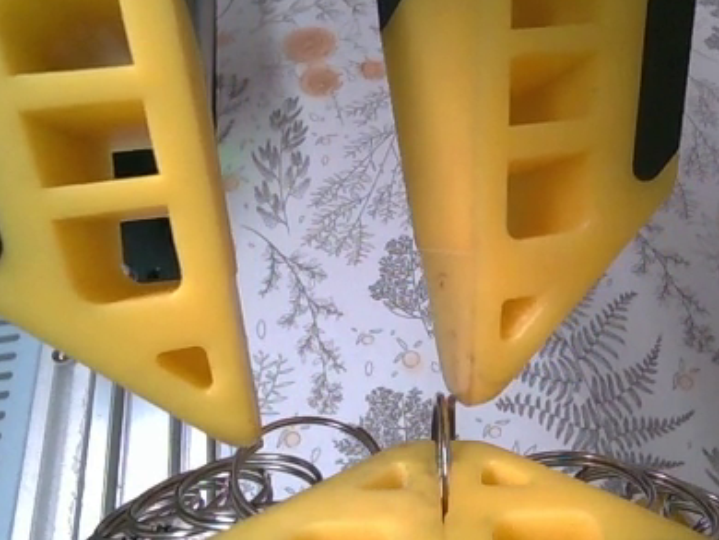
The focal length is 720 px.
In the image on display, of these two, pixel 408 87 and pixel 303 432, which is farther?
pixel 303 432

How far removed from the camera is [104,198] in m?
0.073

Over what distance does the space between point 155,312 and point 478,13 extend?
0.150 feet

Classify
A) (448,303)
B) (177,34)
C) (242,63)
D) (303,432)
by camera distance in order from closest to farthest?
(177,34), (448,303), (303,432), (242,63)

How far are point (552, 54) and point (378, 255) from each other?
0.349m

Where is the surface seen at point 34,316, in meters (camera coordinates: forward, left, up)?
(0.076, 0.033, -0.004)

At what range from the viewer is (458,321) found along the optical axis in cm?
9.0

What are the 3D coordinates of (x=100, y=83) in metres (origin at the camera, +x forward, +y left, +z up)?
(0.068, 0.024, 0.017)

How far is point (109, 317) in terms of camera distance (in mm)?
78

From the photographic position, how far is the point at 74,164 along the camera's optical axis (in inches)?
3.09

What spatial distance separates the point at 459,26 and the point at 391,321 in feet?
1.072

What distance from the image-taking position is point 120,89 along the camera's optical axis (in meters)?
0.068

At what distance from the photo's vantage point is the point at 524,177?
96 millimetres

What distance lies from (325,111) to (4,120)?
430 millimetres

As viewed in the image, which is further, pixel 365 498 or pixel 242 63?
pixel 242 63

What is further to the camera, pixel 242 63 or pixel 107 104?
pixel 242 63

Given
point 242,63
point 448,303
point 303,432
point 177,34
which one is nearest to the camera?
point 177,34

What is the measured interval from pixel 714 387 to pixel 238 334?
349 millimetres

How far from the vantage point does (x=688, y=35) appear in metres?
0.077

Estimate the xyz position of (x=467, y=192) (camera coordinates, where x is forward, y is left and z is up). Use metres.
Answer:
(0.082, -0.012, 0.009)

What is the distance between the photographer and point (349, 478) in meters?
0.083

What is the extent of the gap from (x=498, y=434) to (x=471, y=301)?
29.2 centimetres

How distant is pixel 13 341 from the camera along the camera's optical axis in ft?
1.345
